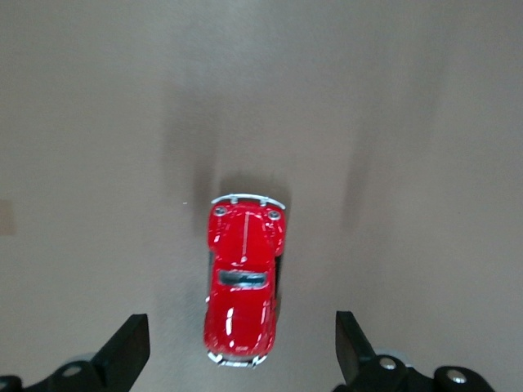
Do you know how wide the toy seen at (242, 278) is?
3.8 centimeters
